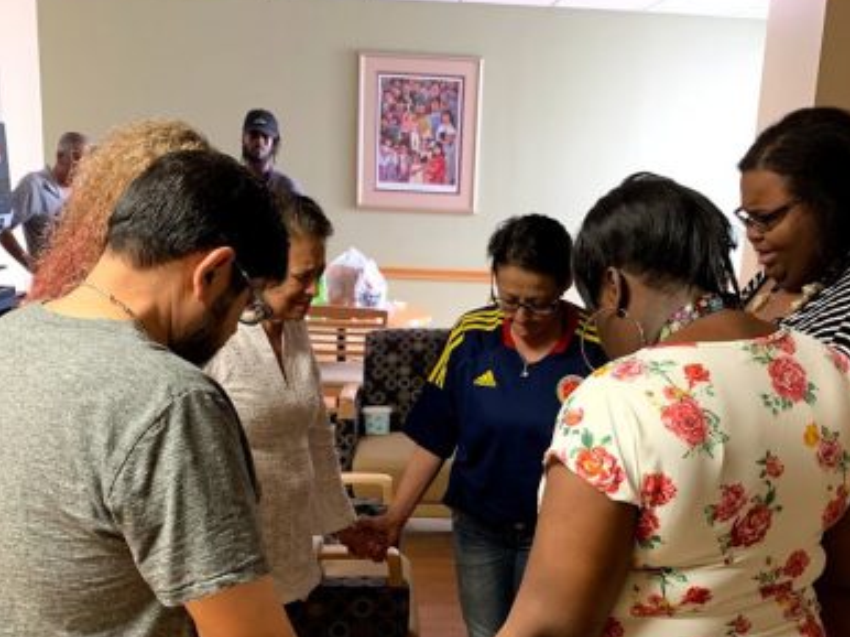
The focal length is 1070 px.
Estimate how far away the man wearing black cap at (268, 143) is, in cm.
500.4
